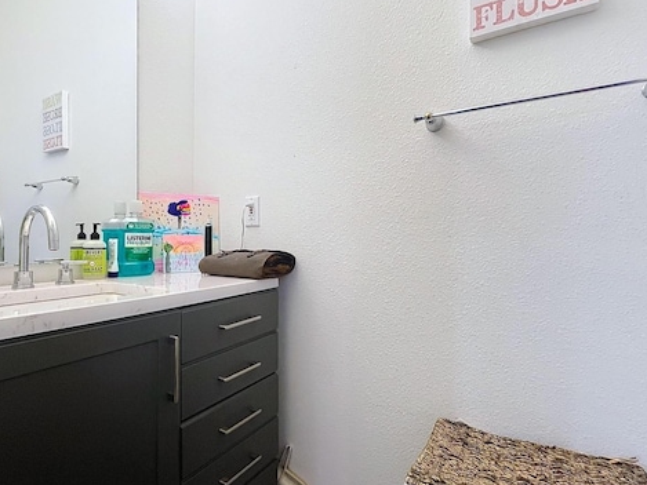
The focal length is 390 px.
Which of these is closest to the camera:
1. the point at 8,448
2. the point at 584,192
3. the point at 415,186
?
the point at 8,448

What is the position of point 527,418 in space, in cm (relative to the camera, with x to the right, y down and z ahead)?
(51, 44, 104)

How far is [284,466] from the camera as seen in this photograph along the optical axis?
1.44m

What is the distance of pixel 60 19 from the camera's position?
1241mm

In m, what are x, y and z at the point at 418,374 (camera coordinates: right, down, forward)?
(0.27, 0.38, 1.18)

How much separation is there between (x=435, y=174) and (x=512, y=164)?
20 centimetres

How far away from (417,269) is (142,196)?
103 centimetres

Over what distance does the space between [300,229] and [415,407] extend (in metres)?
0.67

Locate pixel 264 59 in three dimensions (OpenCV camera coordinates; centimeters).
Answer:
(-23, -70, 146)

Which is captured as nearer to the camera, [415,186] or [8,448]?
[8,448]

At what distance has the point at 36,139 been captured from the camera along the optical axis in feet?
3.82

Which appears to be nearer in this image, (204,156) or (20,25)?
(20,25)

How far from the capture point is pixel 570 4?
36.5 inches

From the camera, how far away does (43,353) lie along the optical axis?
2.30ft

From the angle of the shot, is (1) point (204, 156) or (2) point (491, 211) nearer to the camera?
(2) point (491, 211)

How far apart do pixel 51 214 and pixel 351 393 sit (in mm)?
1071

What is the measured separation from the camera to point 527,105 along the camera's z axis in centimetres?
101

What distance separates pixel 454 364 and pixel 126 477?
858mm

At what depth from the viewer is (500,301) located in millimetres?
1062

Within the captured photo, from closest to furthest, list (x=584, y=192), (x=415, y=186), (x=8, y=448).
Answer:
(x=8, y=448)
(x=584, y=192)
(x=415, y=186)

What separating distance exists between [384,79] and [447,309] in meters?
0.72

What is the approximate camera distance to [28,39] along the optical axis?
1.14m

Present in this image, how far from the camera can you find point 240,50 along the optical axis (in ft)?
5.01
